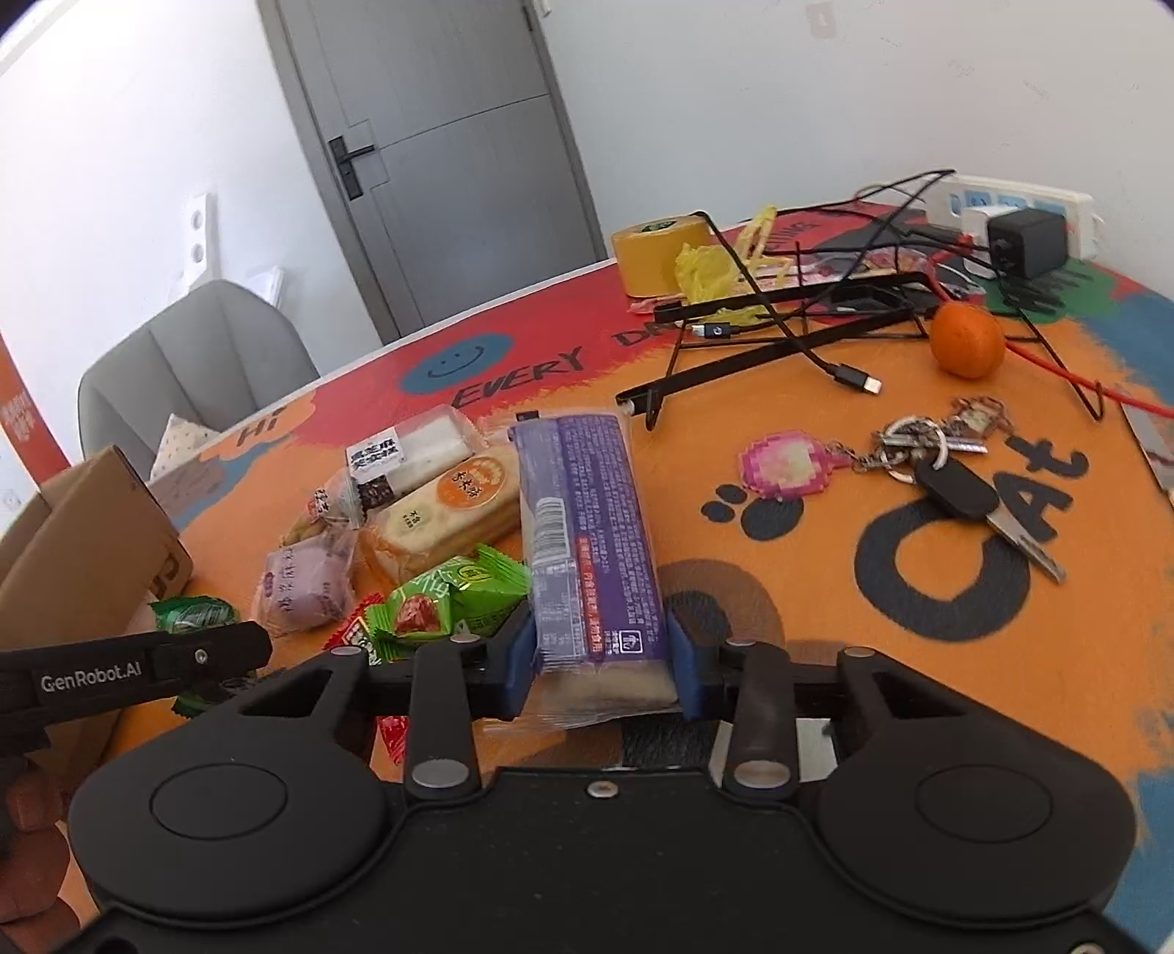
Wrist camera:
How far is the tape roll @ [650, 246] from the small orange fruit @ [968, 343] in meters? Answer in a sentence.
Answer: The tape roll @ [650, 246] and the small orange fruit @ [968, 343] are 0.248 m apart.
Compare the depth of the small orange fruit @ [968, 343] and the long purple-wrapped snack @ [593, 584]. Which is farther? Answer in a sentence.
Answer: Ranking the small orange fruit @ [968, 343] and the long purple-wrapped snack @ [593, 584] by depth, the farther comes out as the small orange fruit.
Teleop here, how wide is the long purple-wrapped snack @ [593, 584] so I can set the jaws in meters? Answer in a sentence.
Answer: The real width of the long purple-wrapped snack @ [593, 584] is roughly 0.032 m.
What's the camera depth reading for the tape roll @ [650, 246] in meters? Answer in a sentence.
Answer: The distance between the lens and the tape roll @ [650, 246] is 0.391 m.
